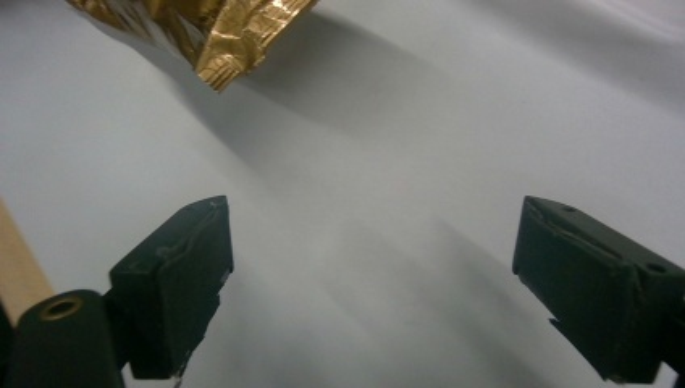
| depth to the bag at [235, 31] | 12.5cm |
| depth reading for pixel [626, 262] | 6.3cm |
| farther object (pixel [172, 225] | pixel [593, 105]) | pixel [593, 105] |
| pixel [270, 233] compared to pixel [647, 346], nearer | pixel [647, 346] |
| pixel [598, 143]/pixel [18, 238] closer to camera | pixel [598, 143] |
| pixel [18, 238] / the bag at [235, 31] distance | 14.0cm |
